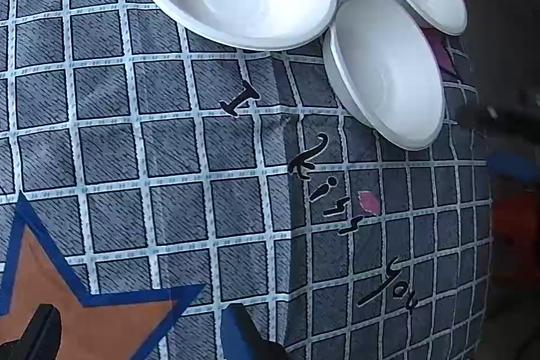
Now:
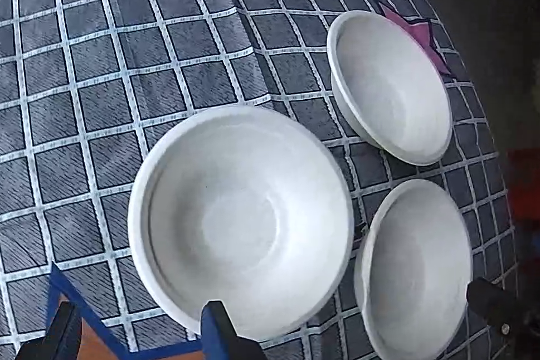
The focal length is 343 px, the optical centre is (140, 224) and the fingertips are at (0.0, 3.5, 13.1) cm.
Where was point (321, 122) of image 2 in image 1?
[320, 88]
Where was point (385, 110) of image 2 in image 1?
[376, 85]
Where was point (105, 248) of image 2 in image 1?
[77, 182]
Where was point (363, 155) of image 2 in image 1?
[356, 130]
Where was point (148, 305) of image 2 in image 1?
[115, 247]
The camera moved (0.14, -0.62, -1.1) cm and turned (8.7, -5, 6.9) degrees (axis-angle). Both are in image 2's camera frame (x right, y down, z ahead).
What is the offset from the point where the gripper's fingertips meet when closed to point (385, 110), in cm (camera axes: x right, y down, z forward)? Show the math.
Match in image 1: (376, 85)
Lens distortion: too large to triangulate
Estimated depth: about 22.6 cm
Right of the camera: about 21.0 cm
Down from the camera: about -9.7 cm
Offset = (right, down, depth) - fingertips = (21.0, -9.7, 22.6) - (0.0, 3.5, 13.1) = (21.0, -13.2, 9.5) cm
Would closing now pinch that exact spot? no
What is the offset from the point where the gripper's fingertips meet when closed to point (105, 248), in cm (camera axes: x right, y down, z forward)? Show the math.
Match in image 1: (77, 182)
Lens distortion: small
Without the rotation = (77, 182) rotated by (-8.7, 5, -6.9) degrees = (106, 240)
Shift in y = 240 - 248 = -8 px, too small to triangulate
Estimated depth: about 22.6 cm
Right of the camera = (x - centre x) * depth / focal length = (105 - 140) * 22.6 / 343 = -2.3 cm
Down from the camera = (y - centre y) * depth / focal length = (248 - 224) * 22.6 / 343 = 1.6 cm
Offset = (right, down, depth) - fingertips = (-2.3, 1.6, 22.6) - (0.0, 3.5, 13.1) = (-2.3, -1.9, 9.5) cm
Would closing now pinch that exact spot? no
